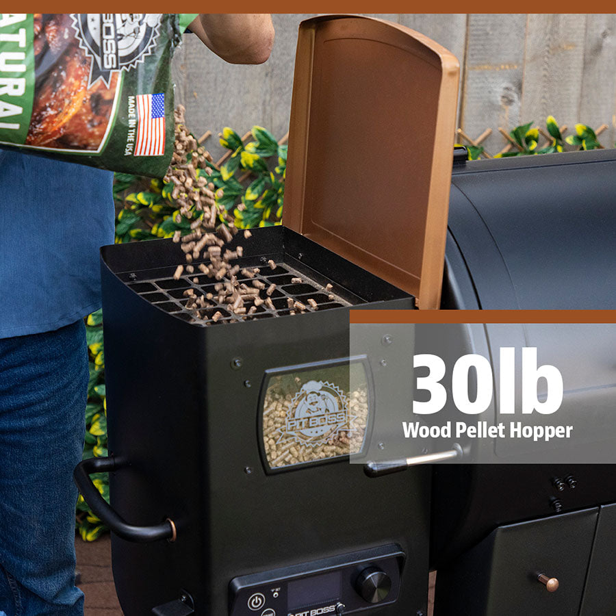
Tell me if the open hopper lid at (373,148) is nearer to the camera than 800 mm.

No

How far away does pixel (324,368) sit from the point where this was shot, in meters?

About 1.744 m

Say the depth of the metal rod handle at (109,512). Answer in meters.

About 1.828 m

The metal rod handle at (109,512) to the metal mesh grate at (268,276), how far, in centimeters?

About 40.5 cm

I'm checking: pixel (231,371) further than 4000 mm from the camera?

No

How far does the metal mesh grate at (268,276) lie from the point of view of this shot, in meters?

About 1.981 m

